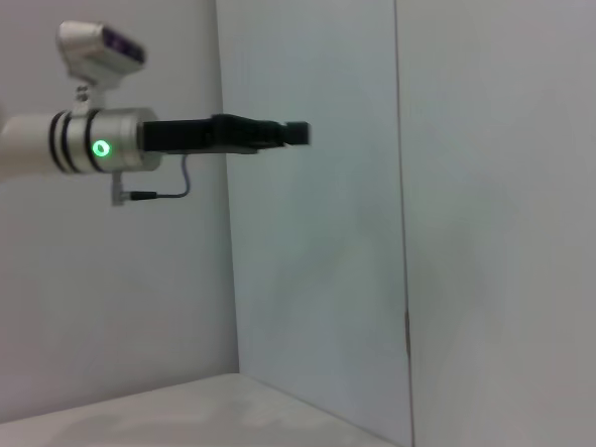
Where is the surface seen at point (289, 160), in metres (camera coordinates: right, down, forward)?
(-0.011, -0.082, 0.797)

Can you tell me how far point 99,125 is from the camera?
0.507 meters

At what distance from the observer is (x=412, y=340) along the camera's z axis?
626 millimetres

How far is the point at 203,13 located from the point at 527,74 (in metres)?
0.603

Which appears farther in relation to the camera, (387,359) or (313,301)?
(313,301)

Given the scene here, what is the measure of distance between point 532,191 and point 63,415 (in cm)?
65.2

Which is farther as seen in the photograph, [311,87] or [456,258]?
[311,87]

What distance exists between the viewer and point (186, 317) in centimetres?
93.8

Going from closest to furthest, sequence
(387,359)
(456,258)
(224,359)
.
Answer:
(456,258), (387,359), (224,359)

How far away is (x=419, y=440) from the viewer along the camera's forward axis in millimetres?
631

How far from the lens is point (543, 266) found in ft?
1.614

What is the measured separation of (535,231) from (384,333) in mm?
225

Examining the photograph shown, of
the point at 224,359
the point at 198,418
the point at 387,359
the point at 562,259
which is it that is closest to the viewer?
the point at 562,259

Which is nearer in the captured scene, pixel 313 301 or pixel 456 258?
pixel 456 258

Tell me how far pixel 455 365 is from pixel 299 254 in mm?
278

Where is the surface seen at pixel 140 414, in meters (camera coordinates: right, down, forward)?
(-0.205, 0.249, 0.801)

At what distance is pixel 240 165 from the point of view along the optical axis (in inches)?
35.95

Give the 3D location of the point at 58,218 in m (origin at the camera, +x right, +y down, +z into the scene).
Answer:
(-0.328, -0.007, 0.849)

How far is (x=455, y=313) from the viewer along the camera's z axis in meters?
0.575

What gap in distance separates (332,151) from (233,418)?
355 millimetres

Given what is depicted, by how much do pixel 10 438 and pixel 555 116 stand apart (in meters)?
0.692

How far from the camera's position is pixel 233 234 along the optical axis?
0.950m

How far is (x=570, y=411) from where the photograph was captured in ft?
1.579
